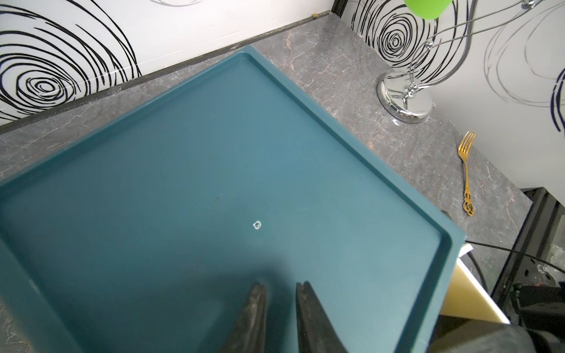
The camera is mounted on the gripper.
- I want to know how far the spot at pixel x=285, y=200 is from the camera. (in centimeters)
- 11.7 centimeters.
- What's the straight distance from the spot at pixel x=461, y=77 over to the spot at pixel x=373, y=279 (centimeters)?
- 65.7 centimeters.
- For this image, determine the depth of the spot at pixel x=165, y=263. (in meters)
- 0.097 meters.
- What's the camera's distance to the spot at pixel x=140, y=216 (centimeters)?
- 10.7 centimeters.
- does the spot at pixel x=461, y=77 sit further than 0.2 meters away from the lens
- Yes.
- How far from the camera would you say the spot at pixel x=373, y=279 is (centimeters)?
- 10.0 centimeters.
